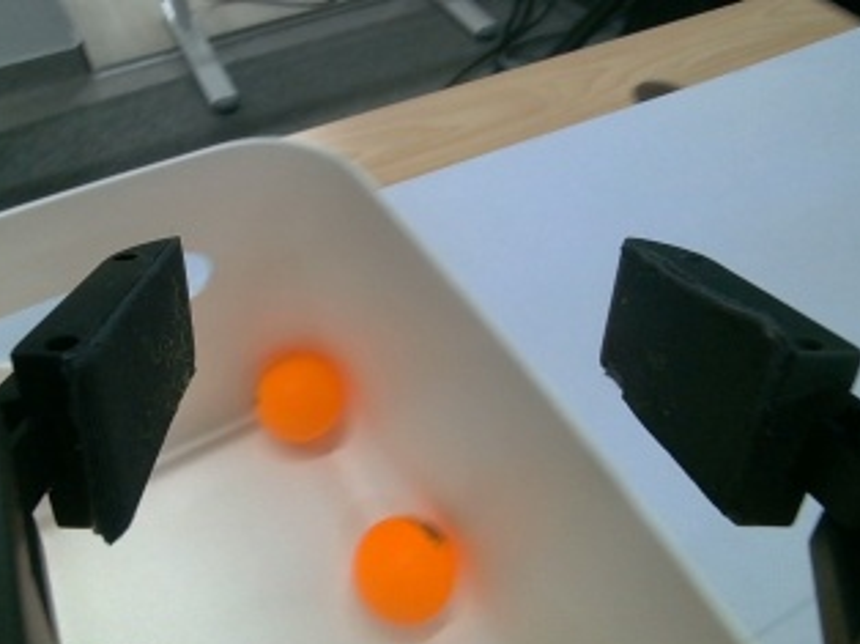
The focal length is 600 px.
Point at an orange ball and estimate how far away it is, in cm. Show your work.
Location: (403, 554)
Edges: (405, 519), (405, 623)
Size in the image = 623 - 519 = 104 px
True size ≈ 4.0 cm
Depth = focal length · true size / size in the image = 600 · 4.0 / 104 = 23.1 cm
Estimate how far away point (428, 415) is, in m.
0.208
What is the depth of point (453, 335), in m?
0.167
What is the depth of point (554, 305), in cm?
33.8
